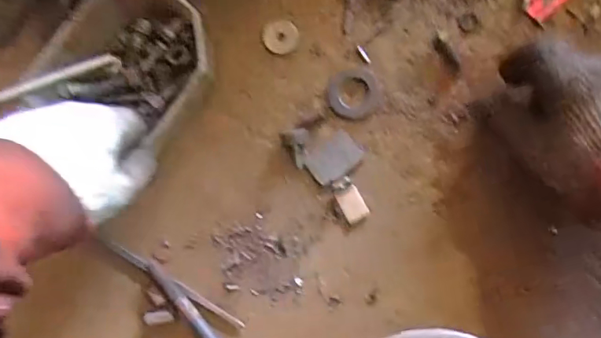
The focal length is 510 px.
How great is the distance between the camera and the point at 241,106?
18.15 inches

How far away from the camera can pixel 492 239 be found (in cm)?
42.4

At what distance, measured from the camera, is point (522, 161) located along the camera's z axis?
14.43 inches

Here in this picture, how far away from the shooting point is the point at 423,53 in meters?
0.438

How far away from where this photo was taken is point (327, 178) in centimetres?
44.3

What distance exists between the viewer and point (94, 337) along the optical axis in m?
0.456

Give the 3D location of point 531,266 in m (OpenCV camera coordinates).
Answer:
(0.189, 0.079, 0.418)

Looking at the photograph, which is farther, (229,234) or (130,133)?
(229,234)

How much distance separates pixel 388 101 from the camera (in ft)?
1.455

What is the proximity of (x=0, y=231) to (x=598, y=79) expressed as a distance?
1.174ft

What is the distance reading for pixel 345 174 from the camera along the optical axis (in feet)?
1.453

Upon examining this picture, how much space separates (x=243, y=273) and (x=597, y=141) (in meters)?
0.290

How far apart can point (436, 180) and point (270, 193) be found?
0.145 metres

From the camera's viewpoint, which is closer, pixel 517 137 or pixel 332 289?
pixel 517 137

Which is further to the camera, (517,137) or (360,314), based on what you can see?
(360,314)

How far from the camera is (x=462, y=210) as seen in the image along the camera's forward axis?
429mm

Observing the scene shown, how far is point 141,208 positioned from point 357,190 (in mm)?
191

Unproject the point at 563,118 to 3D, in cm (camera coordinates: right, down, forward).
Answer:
(16.8, -3.2, 32.6)

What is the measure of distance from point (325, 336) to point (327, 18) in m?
0.277

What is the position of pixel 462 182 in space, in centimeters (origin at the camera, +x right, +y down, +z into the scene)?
(13.7, 1.2, 43.0)

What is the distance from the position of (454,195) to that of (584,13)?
0.585 feet
